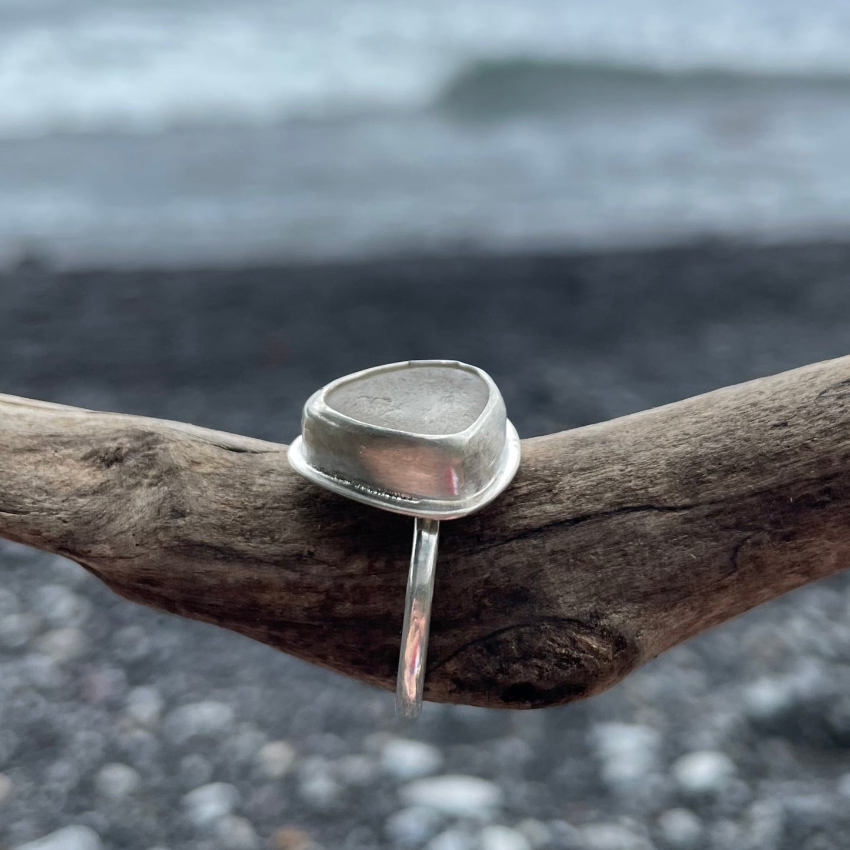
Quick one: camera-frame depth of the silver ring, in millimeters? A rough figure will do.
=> 114
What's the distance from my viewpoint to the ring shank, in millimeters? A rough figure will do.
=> 116
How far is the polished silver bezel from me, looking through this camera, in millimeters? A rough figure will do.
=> 113
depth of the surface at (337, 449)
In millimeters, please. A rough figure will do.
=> 116
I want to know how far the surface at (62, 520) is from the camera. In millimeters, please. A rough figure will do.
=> 128
